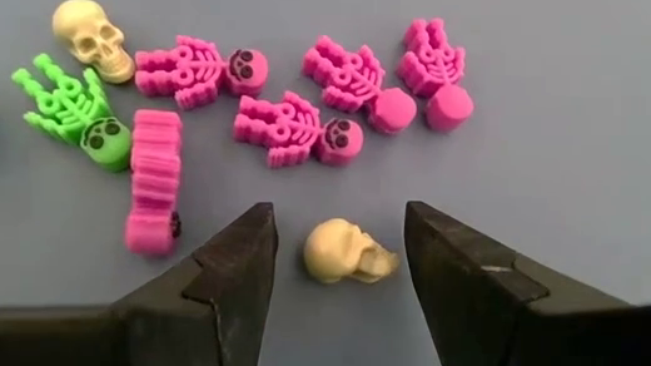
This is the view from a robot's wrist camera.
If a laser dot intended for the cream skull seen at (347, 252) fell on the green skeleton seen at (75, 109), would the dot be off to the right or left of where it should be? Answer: left
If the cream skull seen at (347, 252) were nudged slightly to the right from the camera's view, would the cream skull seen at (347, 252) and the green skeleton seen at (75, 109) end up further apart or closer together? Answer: further apart
